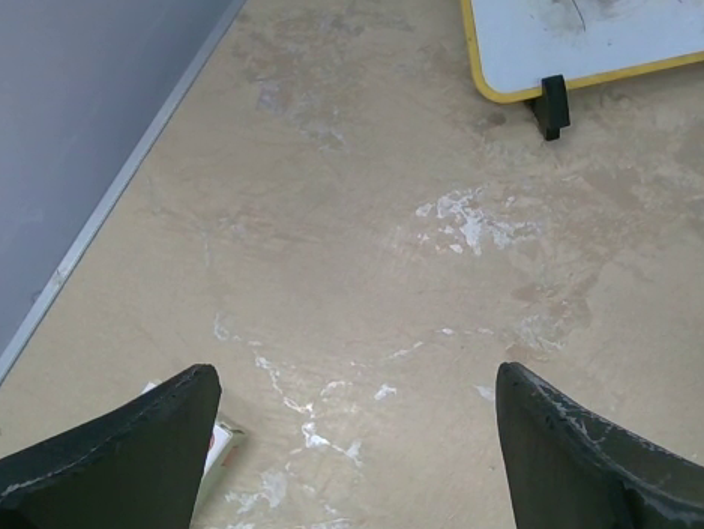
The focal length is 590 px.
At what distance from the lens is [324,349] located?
35.1 cm

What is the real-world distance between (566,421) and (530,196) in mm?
287

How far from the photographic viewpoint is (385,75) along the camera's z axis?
0.406 meters

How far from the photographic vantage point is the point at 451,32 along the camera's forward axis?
1.349ft

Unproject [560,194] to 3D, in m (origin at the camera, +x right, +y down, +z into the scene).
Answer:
(0.133, -0.044, 0.364)

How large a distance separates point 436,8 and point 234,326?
264 millimetres

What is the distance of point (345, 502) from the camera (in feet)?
1.060

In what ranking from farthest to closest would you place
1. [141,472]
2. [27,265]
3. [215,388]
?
[27,265]
[215,388]
[141,472]

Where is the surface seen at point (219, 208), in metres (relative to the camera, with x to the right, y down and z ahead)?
(-0.086, -0.037, 0.389)

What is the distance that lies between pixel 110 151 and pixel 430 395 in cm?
27.5

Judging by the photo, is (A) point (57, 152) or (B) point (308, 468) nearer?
(B) point (308, 468)

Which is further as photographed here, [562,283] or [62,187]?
[62,187]

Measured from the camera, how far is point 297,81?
41.3 cm

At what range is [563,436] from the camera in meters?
0.093

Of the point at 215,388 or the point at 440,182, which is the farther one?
the point at 440,182

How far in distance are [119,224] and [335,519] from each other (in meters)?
0.233

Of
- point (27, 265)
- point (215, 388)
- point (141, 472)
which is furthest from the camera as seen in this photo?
point (27, 265)

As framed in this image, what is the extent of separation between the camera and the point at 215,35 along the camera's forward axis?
44.7cm

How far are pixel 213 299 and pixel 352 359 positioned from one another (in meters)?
0.095

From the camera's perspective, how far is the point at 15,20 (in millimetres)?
320

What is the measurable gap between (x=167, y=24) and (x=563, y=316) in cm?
33.2

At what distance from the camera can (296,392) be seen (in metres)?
0.346

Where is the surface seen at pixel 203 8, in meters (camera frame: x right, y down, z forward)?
(-0.109, -0.189, 0.441)
